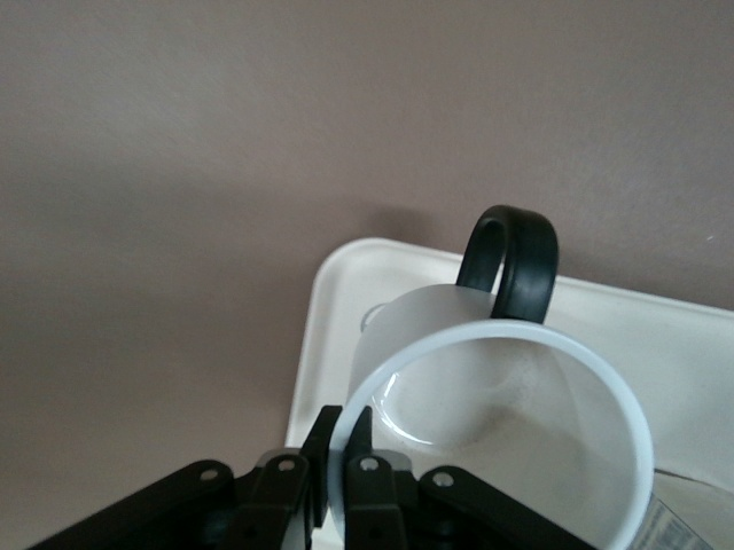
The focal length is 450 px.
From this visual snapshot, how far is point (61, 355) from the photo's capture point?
0.279m

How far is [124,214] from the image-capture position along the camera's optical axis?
0.853 feet

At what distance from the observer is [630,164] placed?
0.235 meters

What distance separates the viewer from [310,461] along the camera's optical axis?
12.4 cm

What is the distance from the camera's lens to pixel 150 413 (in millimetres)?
281

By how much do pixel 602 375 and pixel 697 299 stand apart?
0.176 m

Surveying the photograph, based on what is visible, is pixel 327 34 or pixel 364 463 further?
pixel 327 34

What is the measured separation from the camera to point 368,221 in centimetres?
25.0

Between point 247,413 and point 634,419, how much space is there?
220 millimetres

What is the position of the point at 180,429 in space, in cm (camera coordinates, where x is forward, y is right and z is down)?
(28.1, -12.1, 9.5)

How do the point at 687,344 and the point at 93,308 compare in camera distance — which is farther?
the point at 93,308

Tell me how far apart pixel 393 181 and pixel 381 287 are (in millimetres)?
59

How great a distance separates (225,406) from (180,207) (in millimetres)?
124

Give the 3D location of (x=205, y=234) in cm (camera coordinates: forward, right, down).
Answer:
(25.8, -9.6, -2.7)

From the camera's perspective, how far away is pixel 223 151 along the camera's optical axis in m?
0.250

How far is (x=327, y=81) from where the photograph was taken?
0.239 metres

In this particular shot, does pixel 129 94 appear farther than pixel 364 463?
Yes

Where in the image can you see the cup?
(505,378)
